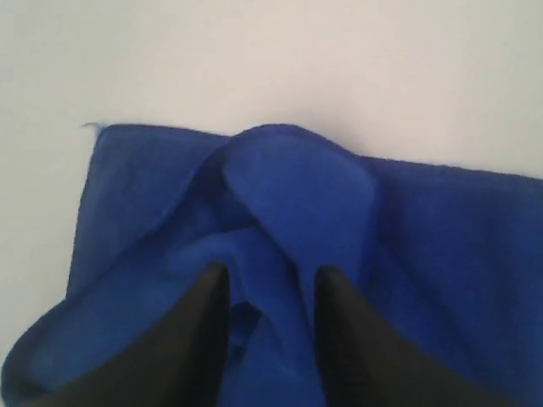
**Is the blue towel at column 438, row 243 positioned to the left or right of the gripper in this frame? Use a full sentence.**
To grasp the blue towel at column 438, row 243, the jaws have to slide right.

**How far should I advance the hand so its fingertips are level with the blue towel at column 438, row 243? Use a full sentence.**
Only counting the approach direction, the blue towel at column 438, row 243 is forward of the fingertip plane by 0.063m.

